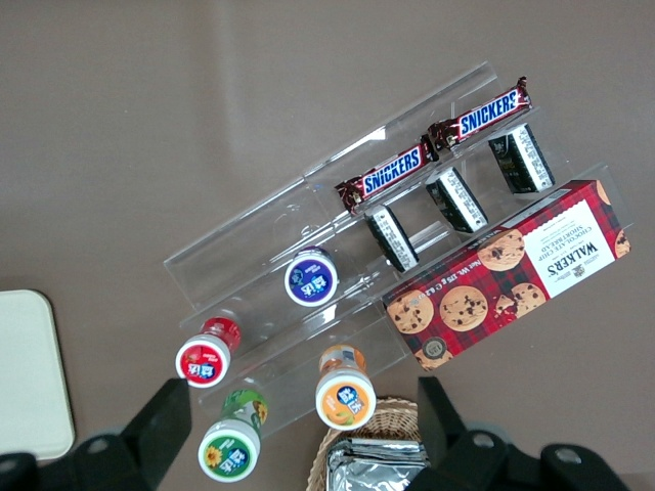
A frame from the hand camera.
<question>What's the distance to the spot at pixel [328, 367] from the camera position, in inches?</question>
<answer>16.0 in</answer>
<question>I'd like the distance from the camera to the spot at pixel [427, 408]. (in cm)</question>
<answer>12.4 cm</answer>
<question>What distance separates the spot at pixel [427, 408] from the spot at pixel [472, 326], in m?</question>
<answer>0.326 m</answer>
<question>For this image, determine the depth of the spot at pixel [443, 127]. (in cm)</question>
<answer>44.9 cm</answer>
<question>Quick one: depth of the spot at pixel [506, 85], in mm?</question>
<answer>555 mm</answer>
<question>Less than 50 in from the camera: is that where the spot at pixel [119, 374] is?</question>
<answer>yes</answer>
